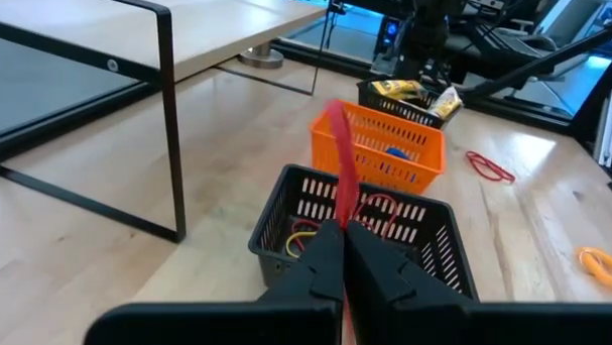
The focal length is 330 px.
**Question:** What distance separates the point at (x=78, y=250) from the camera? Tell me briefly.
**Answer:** I'd say 26.2 cm.

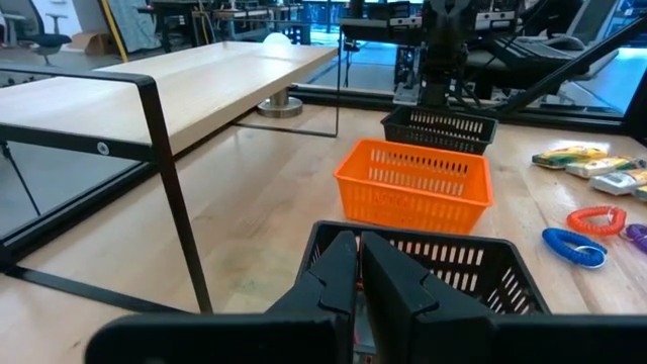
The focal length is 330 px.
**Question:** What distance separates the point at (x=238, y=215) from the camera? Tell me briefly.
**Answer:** I'd say 37.1 cm.

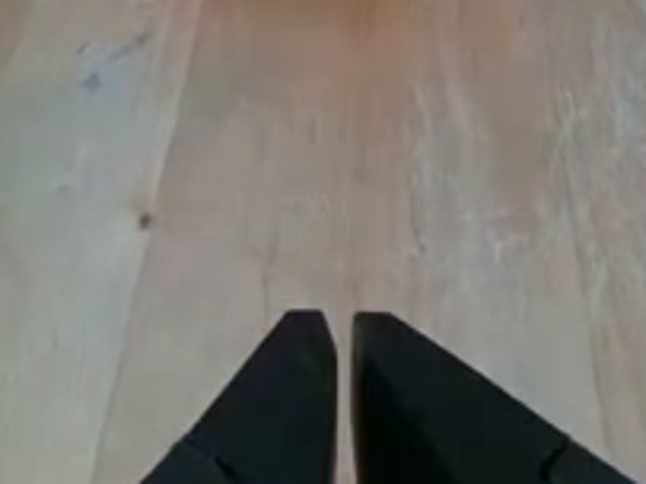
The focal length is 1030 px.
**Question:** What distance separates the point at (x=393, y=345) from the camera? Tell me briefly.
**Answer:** I'd say 9.6 cm.

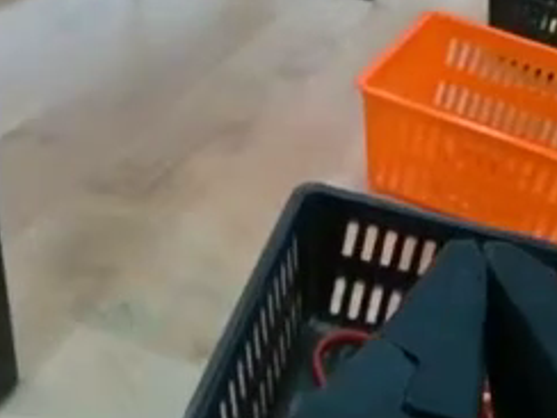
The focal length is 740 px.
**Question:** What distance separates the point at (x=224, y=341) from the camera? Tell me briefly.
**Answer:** I'd say 20.4 cm.

